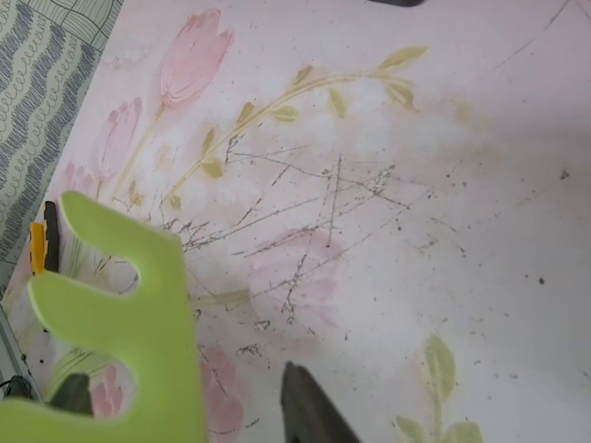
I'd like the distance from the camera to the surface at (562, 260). Approximately 0.22 m.
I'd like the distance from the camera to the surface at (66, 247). Approximately 0.48 m.
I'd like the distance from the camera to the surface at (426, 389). Approximately 0.23 m.
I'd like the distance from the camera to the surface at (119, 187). Approximately 0.44 m.
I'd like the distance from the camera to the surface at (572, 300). Approximately 0.21 m.
